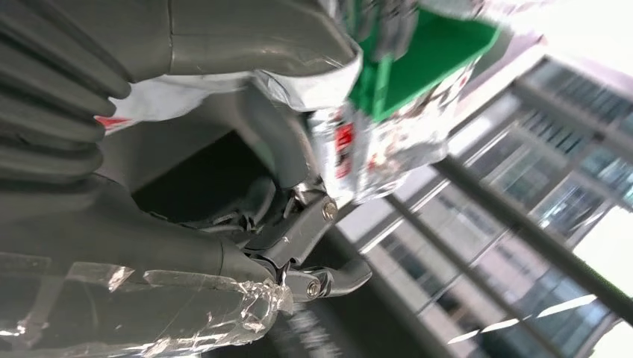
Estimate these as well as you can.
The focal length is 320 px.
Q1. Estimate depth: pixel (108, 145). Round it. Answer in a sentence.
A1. Pixel (108, 145) lies at roughly 13 inches from the camera.

